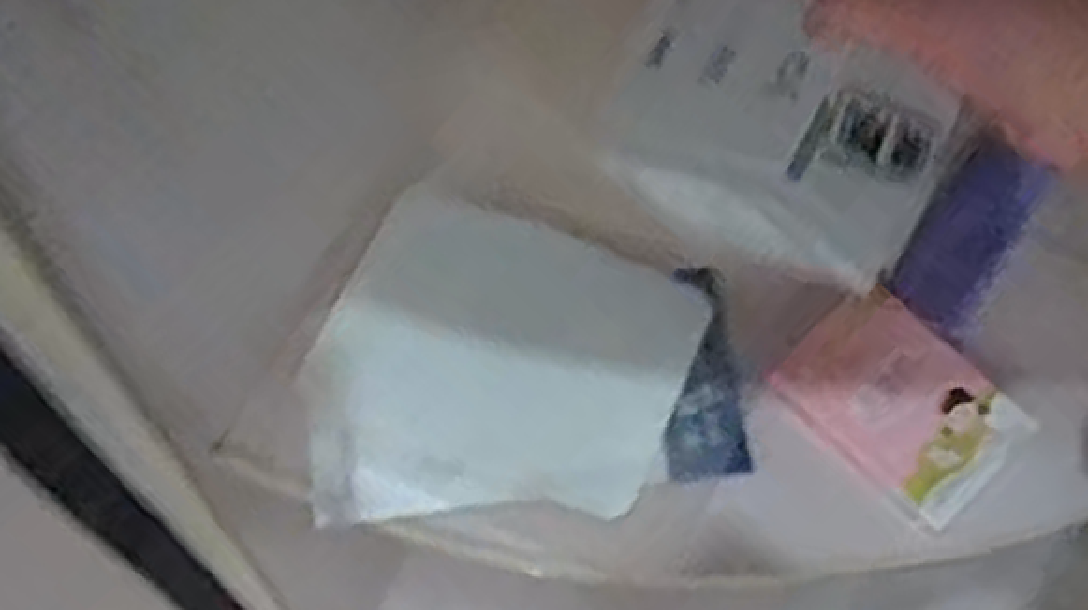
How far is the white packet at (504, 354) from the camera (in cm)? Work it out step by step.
Edges: (305, 356), (695, 354)
True size ≈ 16.6 cm
Apparent size = sqrt((695 - 305)^2 + (356 - 354)^2) = 390 px
Focal length ≈ 1360 px
Depth = focal length * true size / apparent size = 1360 * 16.6 / 390 = 57.9 cm
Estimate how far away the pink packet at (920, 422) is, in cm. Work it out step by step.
Edges: (812, 327), (987, 484)
True size ≈ 10.2 cm
Apparent size = sqrt((987 - 812)^2 + (484 - 327)^2) = 235 px
Depth = focal length * true size / apparent size = 1360 * 10.2 / 235 = 59.0 cm
